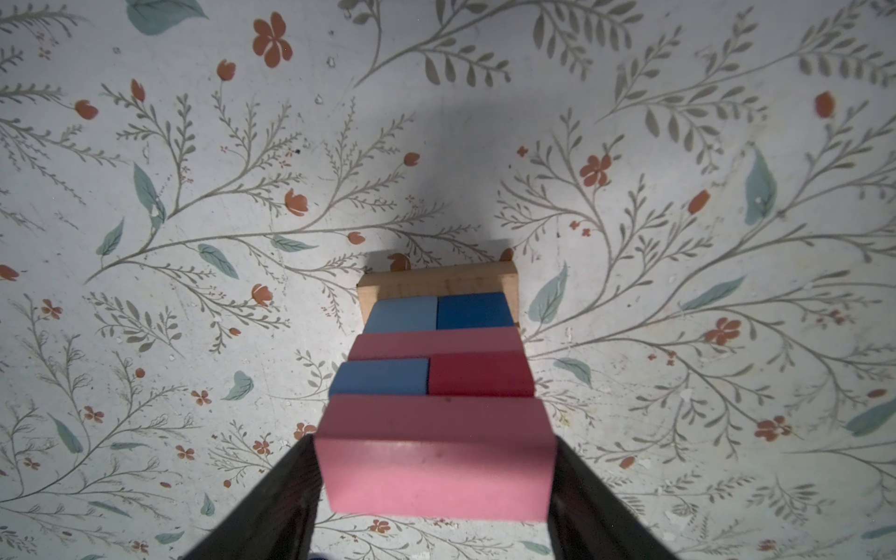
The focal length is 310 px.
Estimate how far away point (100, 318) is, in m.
0.182
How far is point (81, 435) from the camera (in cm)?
22.0
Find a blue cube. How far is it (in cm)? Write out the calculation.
Location: (378, 376)
Edge pixels: (333, 378), (427, 376)
Span in pixels = √((427 − 333)² + (378 − 376)²) = 94 px
Real span ≈ 3.0 cm
Depth = focal length × real span ÷ span in pixels = 310 × 3.0 ÷ 94 = 9.9 cm
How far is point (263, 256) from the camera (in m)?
0.161
